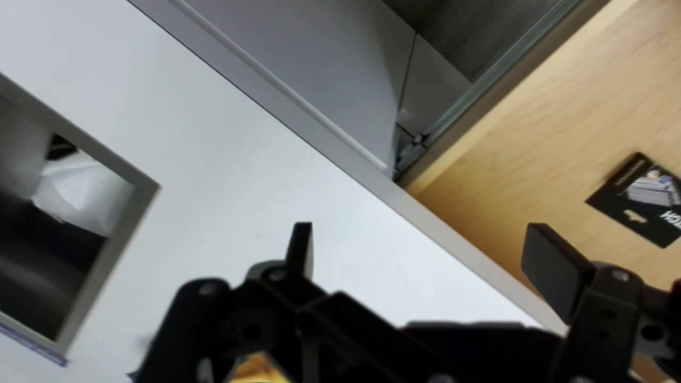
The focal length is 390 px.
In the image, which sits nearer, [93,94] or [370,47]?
[93,94]

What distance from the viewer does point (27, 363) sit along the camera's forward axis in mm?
532

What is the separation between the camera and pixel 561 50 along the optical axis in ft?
0.96

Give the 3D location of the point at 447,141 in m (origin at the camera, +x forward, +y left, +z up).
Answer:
(0.367, -0.097, 0.048)

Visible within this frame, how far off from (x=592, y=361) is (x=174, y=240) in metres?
0.36

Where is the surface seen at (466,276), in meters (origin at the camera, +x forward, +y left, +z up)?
(0.321, -0.100, -0.069)

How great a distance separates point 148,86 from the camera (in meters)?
0.28

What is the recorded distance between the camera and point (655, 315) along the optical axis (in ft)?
0.37

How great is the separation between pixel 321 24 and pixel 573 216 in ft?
1.20

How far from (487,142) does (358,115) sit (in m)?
0.15

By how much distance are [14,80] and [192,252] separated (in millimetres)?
193

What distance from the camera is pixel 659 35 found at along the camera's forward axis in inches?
13.39

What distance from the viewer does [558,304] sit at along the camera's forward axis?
134 mm

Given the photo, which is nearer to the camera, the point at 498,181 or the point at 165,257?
the point at 165,257

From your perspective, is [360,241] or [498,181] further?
[498,181]

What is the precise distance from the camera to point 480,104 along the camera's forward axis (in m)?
0.35

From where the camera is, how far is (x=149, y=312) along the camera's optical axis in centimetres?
43.3

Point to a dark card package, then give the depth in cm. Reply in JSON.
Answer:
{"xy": [644, 205], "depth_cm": 42.3}
